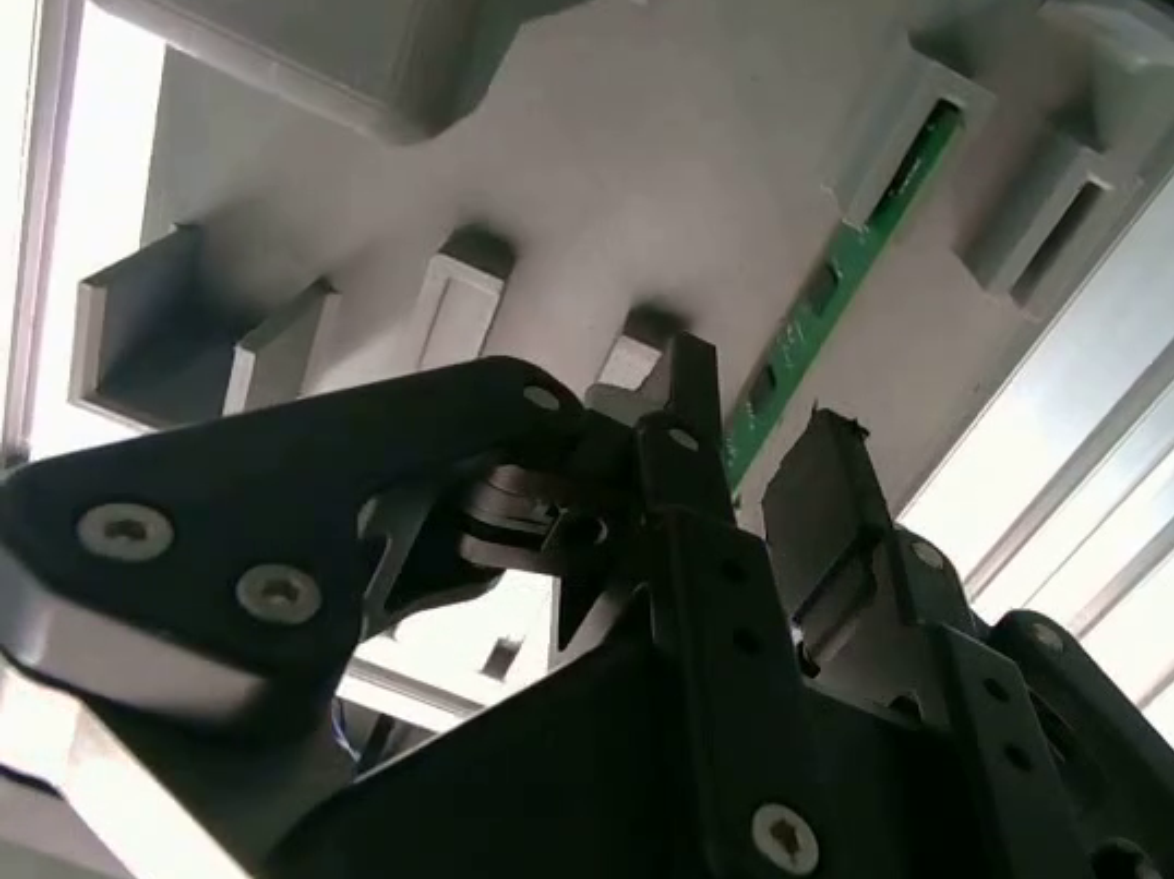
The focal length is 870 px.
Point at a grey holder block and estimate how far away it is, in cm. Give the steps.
Position in the image: (913, 81)
Edges: (847, 223), (948, 68)
Size in pixels = √((948 - 847)² + (223 - 68)²) = 185 px
Real size ≈ 3.6 cm
Distance = focal length × real size / size in pixels = 870 × 3.6 / 185 = 16.9 cm
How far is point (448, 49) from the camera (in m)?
0.063
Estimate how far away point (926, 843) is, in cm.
7.9
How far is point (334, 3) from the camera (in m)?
0.060
